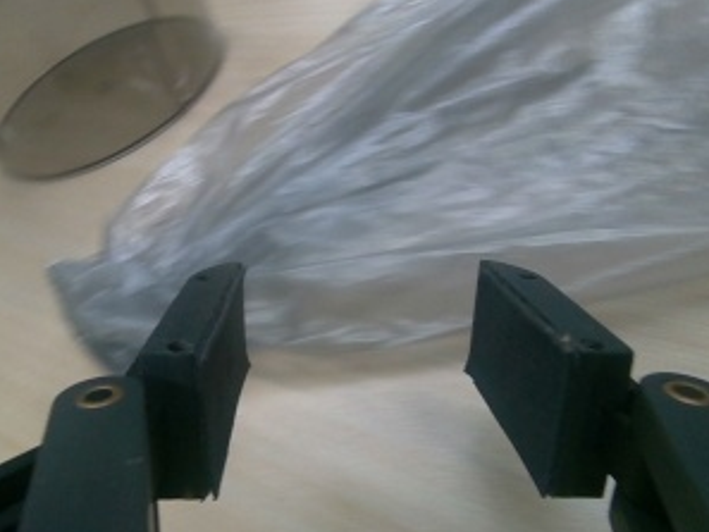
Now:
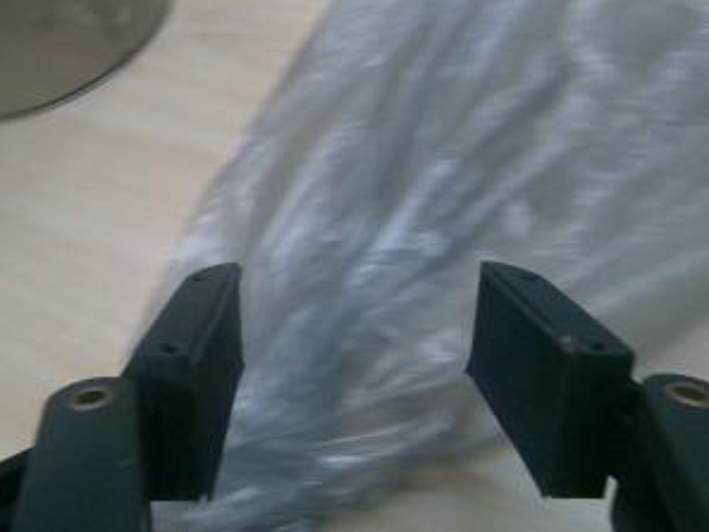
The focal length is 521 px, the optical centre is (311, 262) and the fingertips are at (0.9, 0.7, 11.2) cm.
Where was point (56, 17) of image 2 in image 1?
[116, 79]
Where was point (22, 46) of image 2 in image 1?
[83, 107]
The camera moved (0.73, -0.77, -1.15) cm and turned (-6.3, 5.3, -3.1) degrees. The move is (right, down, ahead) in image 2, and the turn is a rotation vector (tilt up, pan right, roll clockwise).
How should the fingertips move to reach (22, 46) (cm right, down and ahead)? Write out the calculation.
Same point in image 1: (83, 107)
Lens distortion: small
With the camera's turn undone = (83, 107) rotated by (6.3, -5.3, 3.1) degrees = (23, 18)
Disparity in y = 18 − 46 = -28 px
Pixels from centre = 18 − 262 = -244 px
Depth = (focal length × move down − pixels from centre × move ahead) ÷ disparity = (521 × (-0.77) − (-244) × (-1.15)) ÷ (-28) = (-401.17 − 280.6) ÷ (-28) = -681.77 ÷ (-28) = 24.3 cm
Right of the camera ≈ -13.6 cm
Down from the camera ≈ -10.2 cm
Offset = (right, down, depth) − fingertips = (-13.6, -10.2, 24.3) − (0.9, 0.7, 11.2) = (-14.5, -10.9, 13.1) cm
Between the fingers? no
